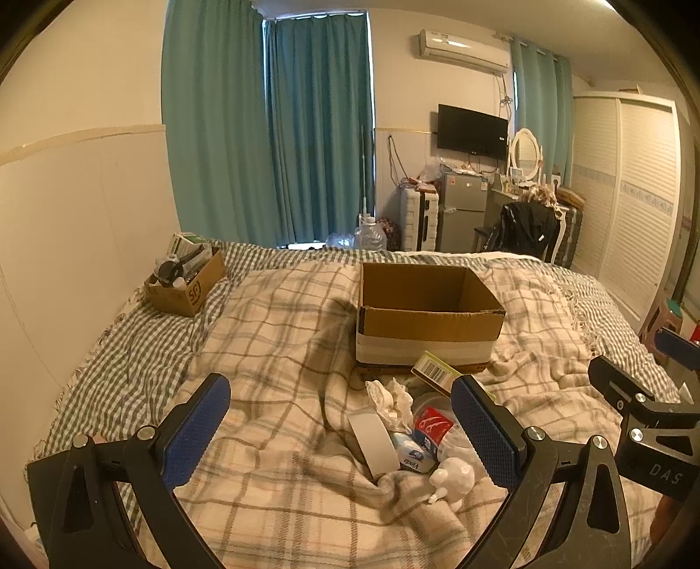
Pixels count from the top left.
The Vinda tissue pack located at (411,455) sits 23 cm from the camera.
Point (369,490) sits 20 cm from the camera.
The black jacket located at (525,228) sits 128 cm from the camera.
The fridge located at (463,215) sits 200 cm from the camera.
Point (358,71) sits 177 cm from the camera.
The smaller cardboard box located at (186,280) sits 60 cm from the camera.
